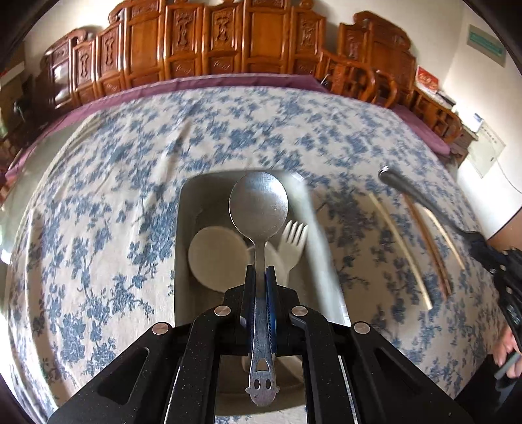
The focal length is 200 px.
Moving straight at a fixed speed, which of the pale chopstick at pixel column 374, row 199 or the spoon at pixel column 258, row 204 would take the camera more seconds to touch?
the pale chopstick
To set a block down between the pale chopstick at pixel column 374, row 199 and the spoon at pixel column 258, row 204 in the image, which side of the spoon at pixel column 258, row 204 should it go on, right or left?
right
Suppose the pale chopstick at pixel column 374, row 199 stays put and the fork at pixel column 292, row 242 is blown toward it. Would the fork at pixel column 292, row 242 drift to the right in the photo?
yes
Would the lens need a shorter focus distance for the pale chopstick at pixel column 374, row 199 than for the spoon at pixel column 258, row 204?
no
